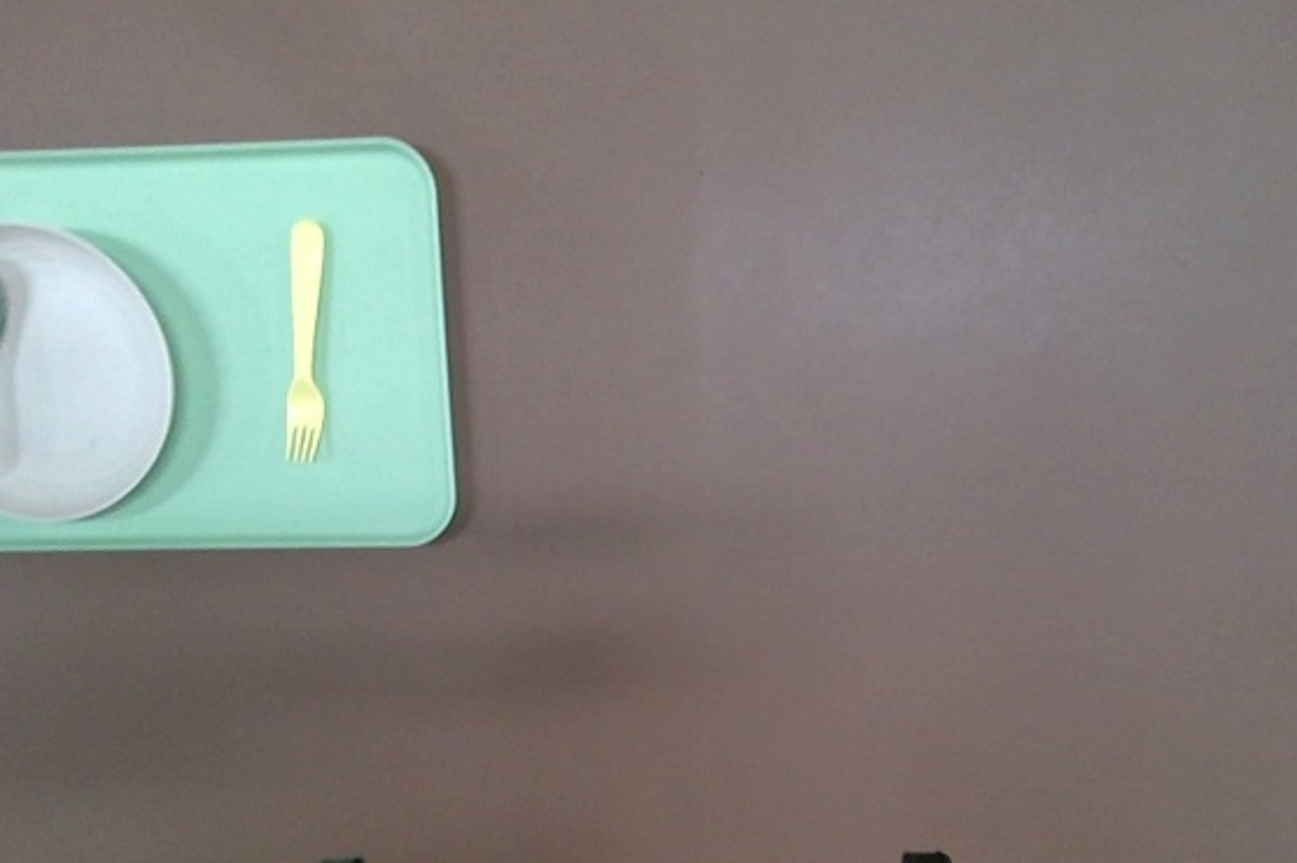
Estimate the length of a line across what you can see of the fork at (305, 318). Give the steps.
Physical size ≈ 15.9 cm
Opposite edges: (305, 220), (305, 460)
Size in the image = 460 − 220 = 240 px
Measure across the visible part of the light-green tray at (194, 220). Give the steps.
Physical size ≈ 26.7 cm
Opposite edges: (195, 147), (199, 546)
Size in the image = √((199 − 195)² + (546 − 147)²) = 399 px
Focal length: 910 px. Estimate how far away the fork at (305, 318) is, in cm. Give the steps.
Distance = focal length × physical size ÷ size in the image = 910 × 15.9 ÷ 240 = 60.3 cm
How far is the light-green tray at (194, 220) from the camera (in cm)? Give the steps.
Distance = focal length × physical size ÷ size in the image = 910 × 26.7 ÷ 399 = 60.9 cm
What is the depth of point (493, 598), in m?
0.631
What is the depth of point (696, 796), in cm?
64.7
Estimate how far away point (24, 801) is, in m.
0.681
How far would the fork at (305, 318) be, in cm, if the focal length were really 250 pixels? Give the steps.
Distance = focal length × physical size ÷ size in the image = 250 × 15.9 ÷ 240 = 16.6 cm
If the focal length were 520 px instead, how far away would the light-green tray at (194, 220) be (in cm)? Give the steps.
Distance = focal length × physical size ÷ size in the image = 520 × 26.7 ÷ 399 = 34.8 cm
